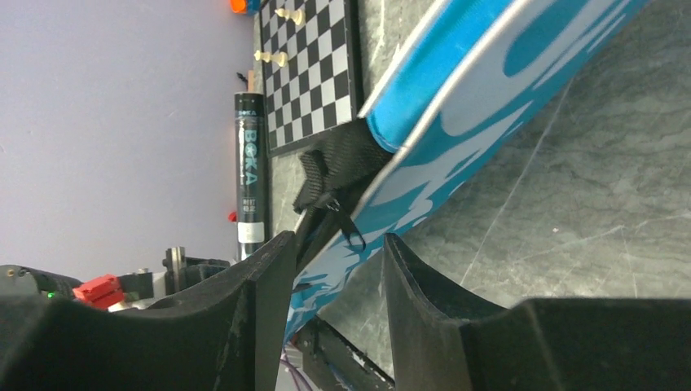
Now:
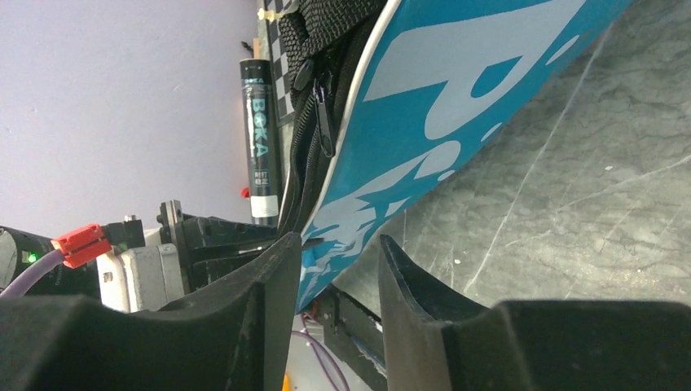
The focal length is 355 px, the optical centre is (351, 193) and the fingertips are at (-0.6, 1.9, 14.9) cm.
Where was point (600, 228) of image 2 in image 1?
[549, 282]
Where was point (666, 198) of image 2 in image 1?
[600, 261]
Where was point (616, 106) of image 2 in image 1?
[561, 178]
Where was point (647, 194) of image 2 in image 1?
[585, 256]
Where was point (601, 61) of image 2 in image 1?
[550, 139]
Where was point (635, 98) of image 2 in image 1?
[576, 173]
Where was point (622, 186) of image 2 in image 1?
[566, 246]
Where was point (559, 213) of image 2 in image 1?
[516, 265]
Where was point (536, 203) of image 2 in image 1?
[497, 254]
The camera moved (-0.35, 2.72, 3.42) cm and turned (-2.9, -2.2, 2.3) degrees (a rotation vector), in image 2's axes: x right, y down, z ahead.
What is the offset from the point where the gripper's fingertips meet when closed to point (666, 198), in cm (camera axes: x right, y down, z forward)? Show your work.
In image 1: (600, 261)
Lens distortion: small
Corrected for the turn = (600, 261) rotated by (2.9, 2.2, -2.3) degrees = (621, 234)
Shift in x = 621 - 666 = -45 px
Pixels from centre = 621 - 351 = 270 px
Depth = (focal length × move right - pixels from centre × move ahead) / shift = (355 × (-0.35) - 270 × 3.42) / (-45) = (-124.25 - 923.4) / (-45) = -1047.65 / (-45) = 23.3 cm
Right of the camera ≈ 21.0 cm
Down from the camera ≈ 0.3 cm
From the fingertips = (right, down, depth) - fingertips = (21.0, 0.3, 23.3) - (-0.6, 1.9, 14.9) = (21.6, -1.6, 8.4) cm
Between the fingers? no
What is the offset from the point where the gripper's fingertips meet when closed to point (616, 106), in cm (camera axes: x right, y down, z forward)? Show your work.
In image 1: (561, 178)
Lens distortion: small
Corrected for the turn = (561, 178) rotated by (2.9, 2.2, -2.3) degrees = (580, 150)
Shift in y = 150 - 106 = 44 px
Pixels from centre = 150 - 193 = -43 px
Depth = (focal length × move down - pixels from centre × move ahead) / shift = (355 × 2.72 - (-43) × 3.42) / 44 = (965.6 - (-147.06)) / 44 = 1112.66 / 44 = 25.3 cm
Right of the camera ≈ 19.2 cm
Down from the camera ≈ -6.3 cm
From the fingertips = (right, down, depth) - fingertips = (19.2, -6.3, 25.3) - (-0.6, 1.9, 14.9) = (19.8, -8.2, 10.4) cm
Between the fingers? no
